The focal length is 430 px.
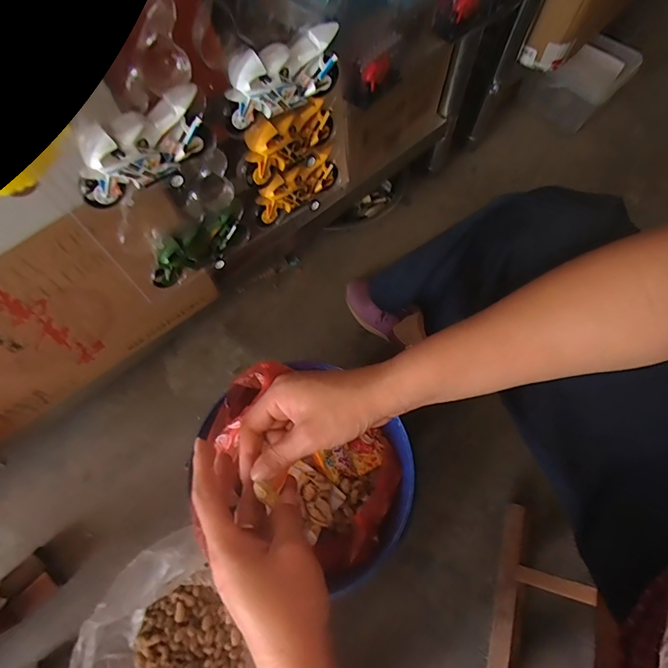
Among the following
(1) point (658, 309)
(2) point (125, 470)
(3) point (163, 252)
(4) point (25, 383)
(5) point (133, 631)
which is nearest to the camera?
(1) point (658, 309)

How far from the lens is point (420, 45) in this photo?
1.675 ft

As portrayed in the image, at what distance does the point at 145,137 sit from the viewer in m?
0.317

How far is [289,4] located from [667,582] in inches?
20.25

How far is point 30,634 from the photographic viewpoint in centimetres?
63.1

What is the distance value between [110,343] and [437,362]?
1.563ft

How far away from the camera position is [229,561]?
0.254m

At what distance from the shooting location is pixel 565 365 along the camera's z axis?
289mm

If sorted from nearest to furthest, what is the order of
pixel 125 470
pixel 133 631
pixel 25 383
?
pixel 25 383
pixel 133 631
pixel 125 470

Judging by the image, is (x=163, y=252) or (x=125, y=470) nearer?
(x=163, y=252)

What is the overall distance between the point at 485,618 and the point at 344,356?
0.478 meters

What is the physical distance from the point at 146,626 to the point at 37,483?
30.3 centimetres

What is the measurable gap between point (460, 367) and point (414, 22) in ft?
1.427

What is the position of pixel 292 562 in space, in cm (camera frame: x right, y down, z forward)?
(-2.5, 13.7, 25.4)

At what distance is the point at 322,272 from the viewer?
2.838ft

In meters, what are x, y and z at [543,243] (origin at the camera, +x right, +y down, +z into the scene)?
(0.164, -0.071, 0.334)

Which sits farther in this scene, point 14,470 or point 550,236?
point 14,470

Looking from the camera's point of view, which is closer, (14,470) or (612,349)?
(612,349)

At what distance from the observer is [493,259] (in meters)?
0.378

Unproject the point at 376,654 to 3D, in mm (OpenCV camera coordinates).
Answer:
(64, 478, 634)

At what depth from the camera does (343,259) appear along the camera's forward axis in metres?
0.905

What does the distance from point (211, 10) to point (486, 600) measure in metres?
0.796

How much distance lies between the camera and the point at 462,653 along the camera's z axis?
25.09 inches
